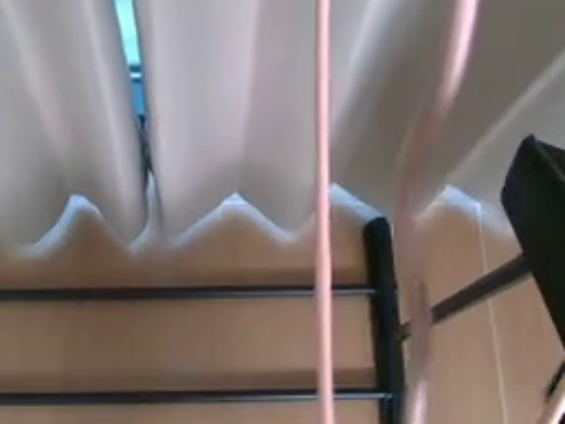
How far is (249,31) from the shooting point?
0.77m

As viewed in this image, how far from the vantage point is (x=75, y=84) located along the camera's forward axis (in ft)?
2.55

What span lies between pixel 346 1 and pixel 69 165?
59.1 cm

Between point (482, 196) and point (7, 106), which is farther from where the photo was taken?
point (482, 196)

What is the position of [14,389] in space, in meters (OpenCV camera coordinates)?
(-0.423, 0.281, 1.095)

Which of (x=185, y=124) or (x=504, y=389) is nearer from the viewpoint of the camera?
(x=185, y=124)

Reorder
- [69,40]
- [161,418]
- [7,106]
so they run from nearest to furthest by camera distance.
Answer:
[69,40] → [7,106] → [161,418]

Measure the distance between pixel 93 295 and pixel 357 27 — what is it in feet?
2.31

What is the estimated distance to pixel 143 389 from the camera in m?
1.12

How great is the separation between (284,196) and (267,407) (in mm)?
333

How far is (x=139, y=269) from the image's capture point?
1.20m

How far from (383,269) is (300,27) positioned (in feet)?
1.94

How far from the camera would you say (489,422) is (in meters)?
1.17

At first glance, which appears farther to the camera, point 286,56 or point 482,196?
point 482,196

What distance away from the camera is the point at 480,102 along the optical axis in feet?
2.88

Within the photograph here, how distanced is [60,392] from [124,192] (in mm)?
352

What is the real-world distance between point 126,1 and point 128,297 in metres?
0.63

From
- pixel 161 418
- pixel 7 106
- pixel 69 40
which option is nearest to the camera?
pixel 69 40

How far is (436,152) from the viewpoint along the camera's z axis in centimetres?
102.6

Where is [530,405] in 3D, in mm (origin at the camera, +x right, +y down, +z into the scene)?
(385, 304, 1191)

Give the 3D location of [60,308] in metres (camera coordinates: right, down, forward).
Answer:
(-0.367, 0.160, 1.154)

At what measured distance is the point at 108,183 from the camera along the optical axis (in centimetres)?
100.0

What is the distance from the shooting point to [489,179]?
118.5cm
